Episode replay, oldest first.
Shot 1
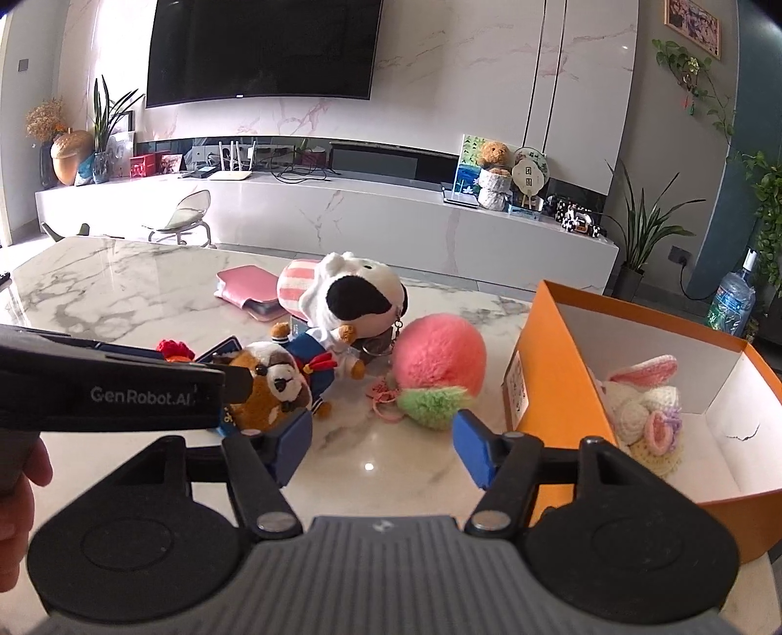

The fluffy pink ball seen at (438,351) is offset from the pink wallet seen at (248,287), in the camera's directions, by 18.9 centimeters to the right, 6.1 centimeters down and 12.9 centimeters back.
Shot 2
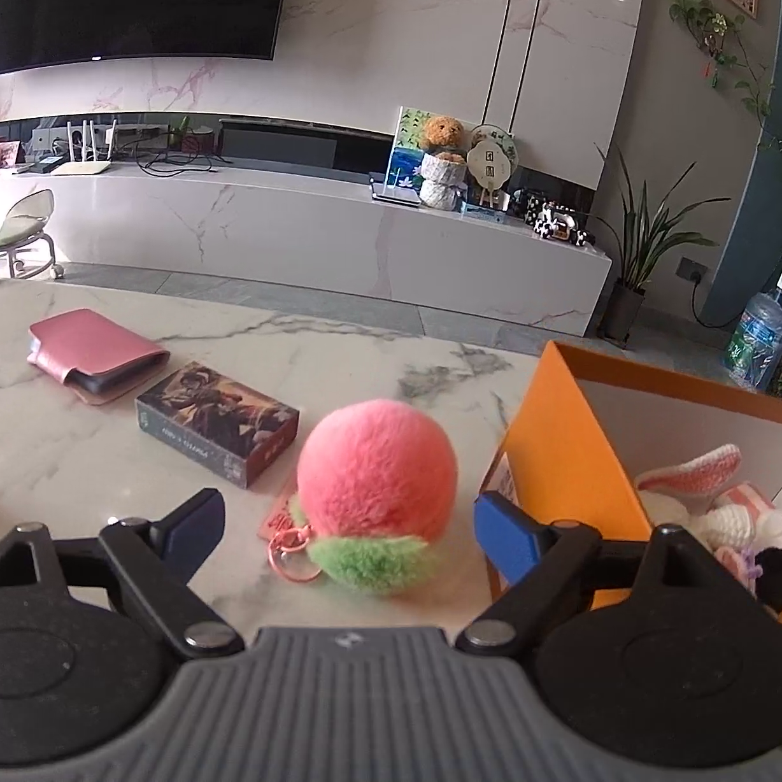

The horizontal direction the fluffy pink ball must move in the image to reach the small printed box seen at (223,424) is left.
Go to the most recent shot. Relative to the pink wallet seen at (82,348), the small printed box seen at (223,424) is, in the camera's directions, 11.7 centimeters to the right, 4.7 centimeters down and 3.5 centimeters back.
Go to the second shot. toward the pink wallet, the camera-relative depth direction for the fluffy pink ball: farther
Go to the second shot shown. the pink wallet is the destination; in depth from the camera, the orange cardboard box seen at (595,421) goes farther
